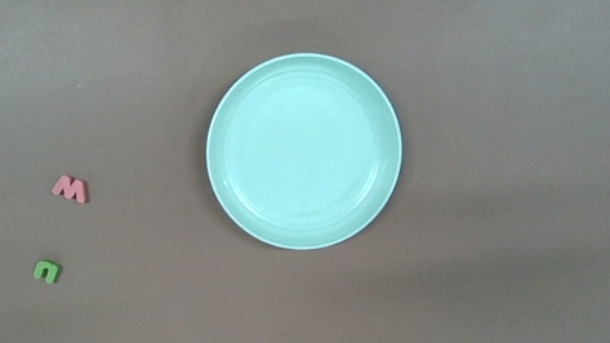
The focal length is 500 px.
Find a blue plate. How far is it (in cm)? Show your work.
Position in the image: (303, 151)
Edges: (235, 220), (373, 81)
Span in the image = √((373 − 235)² + (220 − 81)²) = 196 px
Physical span ≈ 19.8 cm
Distance = focal length × physical span ÷ span in the image = 500 × 19.8 ÷ 196 = 50.5 cm
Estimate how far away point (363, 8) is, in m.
0.496
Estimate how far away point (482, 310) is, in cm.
57.8
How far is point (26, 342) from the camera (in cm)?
59.2
